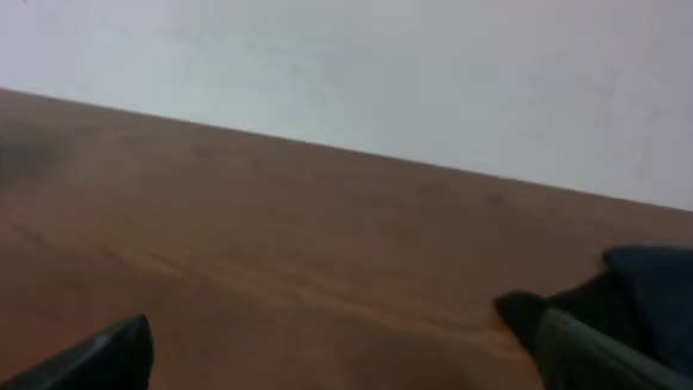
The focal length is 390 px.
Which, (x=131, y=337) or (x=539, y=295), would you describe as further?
(x=539, y=295)

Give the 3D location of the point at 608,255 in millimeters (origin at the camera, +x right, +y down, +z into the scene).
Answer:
(265, 62, 395)

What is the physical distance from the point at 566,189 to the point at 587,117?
11.1 centimetres

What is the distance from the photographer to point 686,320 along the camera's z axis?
13.03 inches

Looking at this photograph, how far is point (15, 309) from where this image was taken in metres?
0.294

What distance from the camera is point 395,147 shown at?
1.985ft

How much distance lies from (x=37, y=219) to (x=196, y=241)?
169 mm

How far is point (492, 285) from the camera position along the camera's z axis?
38.1 cm

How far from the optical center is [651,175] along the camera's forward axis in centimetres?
54.5

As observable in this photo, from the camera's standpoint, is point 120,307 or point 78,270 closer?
point 120,307

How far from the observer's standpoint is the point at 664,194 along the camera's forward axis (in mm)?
553

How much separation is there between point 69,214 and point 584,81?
24.95 inches

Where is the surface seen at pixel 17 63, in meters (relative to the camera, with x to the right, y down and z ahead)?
(-0.584, -0.234, 0.681)

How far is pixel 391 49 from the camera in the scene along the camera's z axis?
1.775ft

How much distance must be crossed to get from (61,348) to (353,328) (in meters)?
0.213

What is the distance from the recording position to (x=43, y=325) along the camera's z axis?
28.5 cm

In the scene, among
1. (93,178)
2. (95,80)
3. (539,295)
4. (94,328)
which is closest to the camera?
(94,328)

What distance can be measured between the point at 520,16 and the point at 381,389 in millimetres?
464

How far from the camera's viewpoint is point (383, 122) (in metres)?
0.591

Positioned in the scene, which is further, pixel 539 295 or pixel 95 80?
pixel 95 80

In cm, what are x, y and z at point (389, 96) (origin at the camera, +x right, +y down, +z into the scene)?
(6.2, -14.2, 57.1)

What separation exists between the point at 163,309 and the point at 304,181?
0.850ft

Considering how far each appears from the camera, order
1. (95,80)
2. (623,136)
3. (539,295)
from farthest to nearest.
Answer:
(95,80), (623,136), (539,295)
